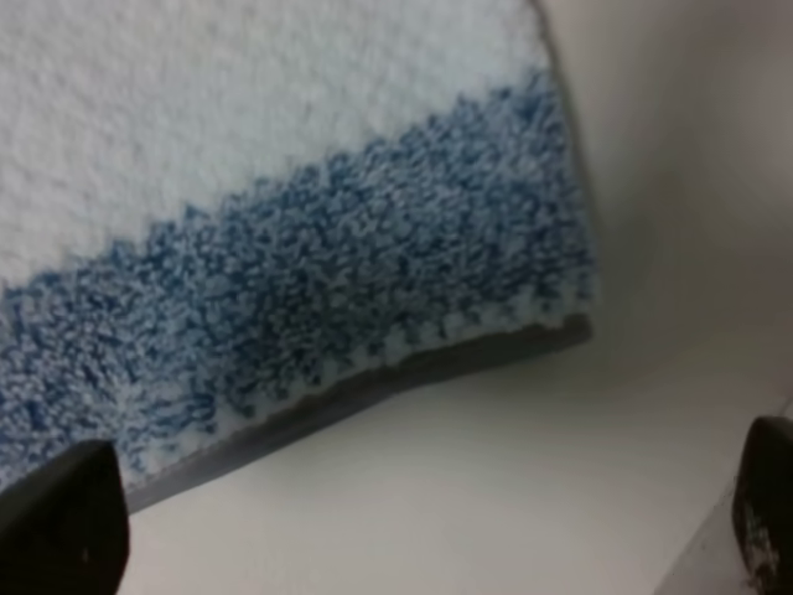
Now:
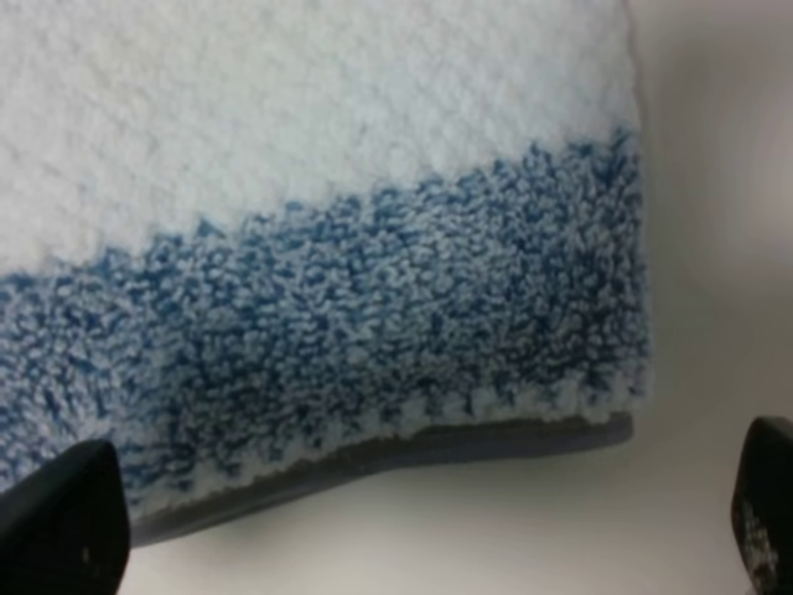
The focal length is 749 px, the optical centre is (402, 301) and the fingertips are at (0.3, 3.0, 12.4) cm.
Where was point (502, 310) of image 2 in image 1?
[458, 244]
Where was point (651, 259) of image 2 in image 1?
[583, 179]
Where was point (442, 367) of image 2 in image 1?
[415, 301]
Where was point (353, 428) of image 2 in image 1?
[346, 364]
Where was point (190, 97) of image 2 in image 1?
[160, 106]
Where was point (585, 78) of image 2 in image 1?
[491, 32]
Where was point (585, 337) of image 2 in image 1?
[530, 255]
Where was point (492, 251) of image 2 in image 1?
[441, 194]
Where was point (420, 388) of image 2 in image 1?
[398, 322]
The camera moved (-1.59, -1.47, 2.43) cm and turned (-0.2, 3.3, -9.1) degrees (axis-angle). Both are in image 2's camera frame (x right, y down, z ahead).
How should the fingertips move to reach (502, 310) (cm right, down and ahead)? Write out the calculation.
Match in image 1: (458, 244)
Lens distortion: small
Without the rotation = (458, 244) rotated by (0.2, -3.3, 9.1) degrees = (423, 248)
Shift in x = 423 - 502 = -79 px
Pixels from centre = 423 - 402 = 21 px
Depth = (focal length * move right - pixels from centre * move ahead) / shift = (749 * (-1.59) - 21 * 2.43) / (-79) = (-1190.91 - 51.03) / (-79) = -1241.94 / (-79) = 15.7 cm
Right of the camera = (x - centre x) * depth / focal length = (502 - 402) * 15.7 / 749 = 2.1 cm
Down from the camera = (y - centre y) * depth / focal length = (310 - 301) * 15.7 / 749 = 0.2 cm
Offset = (right, down, depth) - fingertips = (2.1, 0.2, 15.7) - (0.3, 3.0, 12.4) = (1.8, -2.8, 3.3) cm
Would closing now pinch that exact spot? no
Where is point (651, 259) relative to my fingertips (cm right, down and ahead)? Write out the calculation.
Match in image 1: (583, 179)
Lens distortion: small
Without the rotation = (583, 179) rotated by (0.2, -3.3, 9.1) degrees = (555, 204)
Shift in x = 555 - 651 = -96 px
Pixels from centre = 555 - 402 = 153 px
Depth = (focal length * move right - pixels from centre * move ahead) / shift = (749 * (-1.59) - 153 * 2.43) / (-96) = (-1190.91 - 371.79) / (-96) = -1562.7 / (-96) = 16.3 cm
Right of the camera = (x - centre x) * depth / focal length = (651 - 402) * 16.3 / 749 = 5.4 cm
Down from the camera = (y - centre y) * depth / focal length = (259 - 301) * 16.3 / 749 = -0.9 cm
Offset = (right, down, depth) - fingertips = (5.4, -0.9, 16.3) - (0.3, 3.0, 12.4) = (5.1, -3.9, 3.9) cm
Would closing now pinch that exact spot? no
